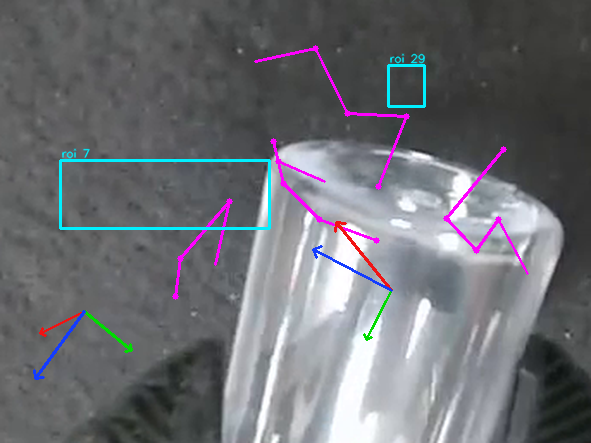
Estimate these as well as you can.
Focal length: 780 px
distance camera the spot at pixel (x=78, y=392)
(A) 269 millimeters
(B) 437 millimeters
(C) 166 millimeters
(C)

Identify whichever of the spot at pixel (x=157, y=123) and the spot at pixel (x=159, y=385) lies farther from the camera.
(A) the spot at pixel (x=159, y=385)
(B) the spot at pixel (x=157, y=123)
(B)

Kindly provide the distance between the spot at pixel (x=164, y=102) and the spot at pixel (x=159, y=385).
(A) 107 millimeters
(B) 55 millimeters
(B)

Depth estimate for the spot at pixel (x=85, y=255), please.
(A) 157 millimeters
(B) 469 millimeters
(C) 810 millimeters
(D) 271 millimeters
(A)

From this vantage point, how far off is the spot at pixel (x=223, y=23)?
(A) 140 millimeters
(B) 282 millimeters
(A)

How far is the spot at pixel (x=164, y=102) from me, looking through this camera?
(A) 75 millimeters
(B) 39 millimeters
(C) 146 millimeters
(C)

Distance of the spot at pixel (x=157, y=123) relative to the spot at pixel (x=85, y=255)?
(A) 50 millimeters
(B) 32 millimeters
(B)

